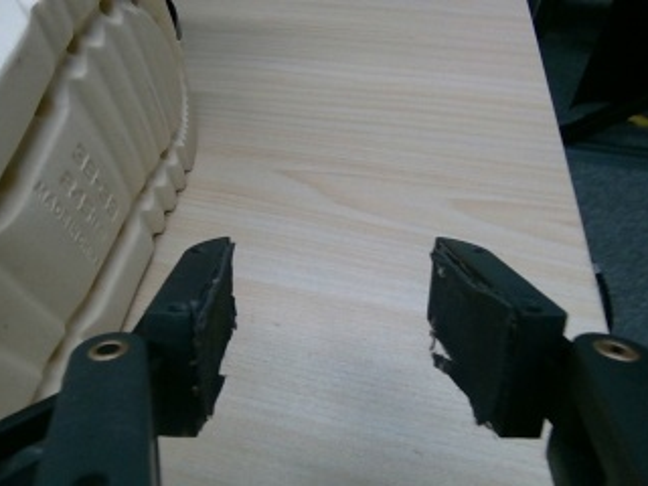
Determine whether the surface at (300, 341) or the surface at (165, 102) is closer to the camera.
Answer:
The surface at (300, 341).
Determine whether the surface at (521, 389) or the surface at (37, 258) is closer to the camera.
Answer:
The surface at (521, 389).
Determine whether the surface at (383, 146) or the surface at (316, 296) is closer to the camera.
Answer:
The surface at (316, 296).
